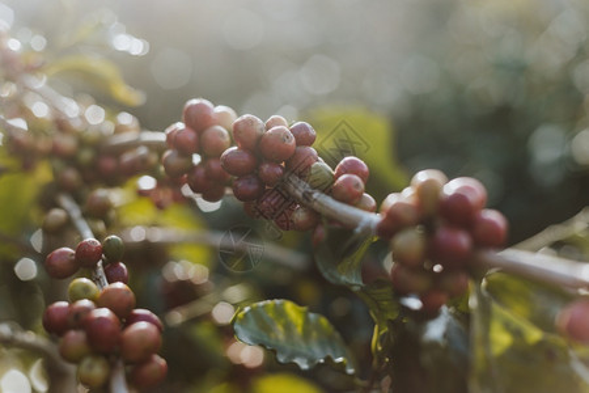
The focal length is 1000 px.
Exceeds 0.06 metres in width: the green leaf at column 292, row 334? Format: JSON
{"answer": false}
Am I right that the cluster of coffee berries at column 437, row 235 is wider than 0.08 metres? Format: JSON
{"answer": false}
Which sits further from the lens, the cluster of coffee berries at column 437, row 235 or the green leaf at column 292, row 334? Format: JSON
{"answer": "green leaf"}
